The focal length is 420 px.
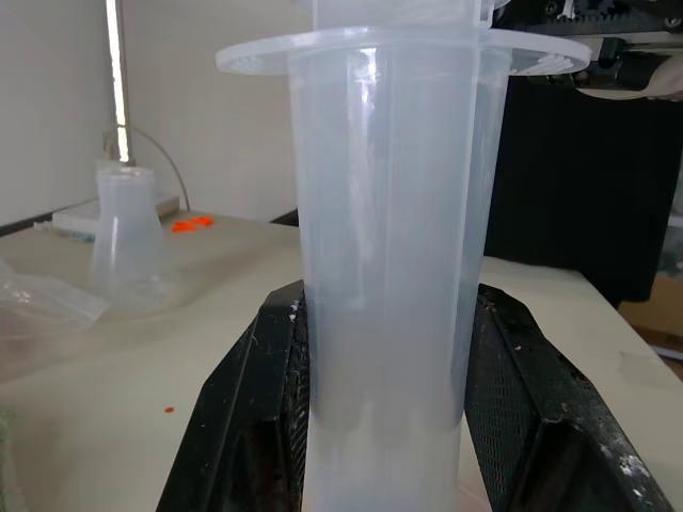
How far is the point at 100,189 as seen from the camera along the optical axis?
1.228 feet

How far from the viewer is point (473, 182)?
71mm

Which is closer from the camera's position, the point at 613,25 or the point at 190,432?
the point at 190,432

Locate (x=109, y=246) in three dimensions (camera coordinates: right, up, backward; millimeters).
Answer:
(-209, 10, -376)

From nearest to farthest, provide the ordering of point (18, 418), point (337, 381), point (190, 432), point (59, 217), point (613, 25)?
point (190, 432), point (337, 381), point (613, 25), point (18, 418), point (59, 217)

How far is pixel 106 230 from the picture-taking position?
1.231 ft

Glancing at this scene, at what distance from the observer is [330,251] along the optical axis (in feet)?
0.25

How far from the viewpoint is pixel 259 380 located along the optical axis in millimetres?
64

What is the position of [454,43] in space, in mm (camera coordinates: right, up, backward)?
(17, 32, -62)

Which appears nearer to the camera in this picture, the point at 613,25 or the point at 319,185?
the point at 319,185

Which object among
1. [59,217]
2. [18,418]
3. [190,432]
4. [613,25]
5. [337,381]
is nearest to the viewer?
[190,432]

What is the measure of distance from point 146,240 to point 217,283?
10.1cm

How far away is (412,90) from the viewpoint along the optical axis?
0.07 metres

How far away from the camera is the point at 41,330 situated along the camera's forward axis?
31.0cm

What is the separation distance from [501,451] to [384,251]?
0.04 metres

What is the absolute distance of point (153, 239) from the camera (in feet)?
1.33

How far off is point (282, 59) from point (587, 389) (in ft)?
0.24

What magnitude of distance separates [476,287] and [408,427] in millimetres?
31

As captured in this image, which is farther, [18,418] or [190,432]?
[18,418]

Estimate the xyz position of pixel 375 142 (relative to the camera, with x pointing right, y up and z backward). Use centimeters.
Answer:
(0.5, 1.9, -6.8)

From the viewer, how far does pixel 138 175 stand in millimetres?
391

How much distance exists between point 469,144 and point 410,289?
26 mm

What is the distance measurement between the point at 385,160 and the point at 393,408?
48 mm
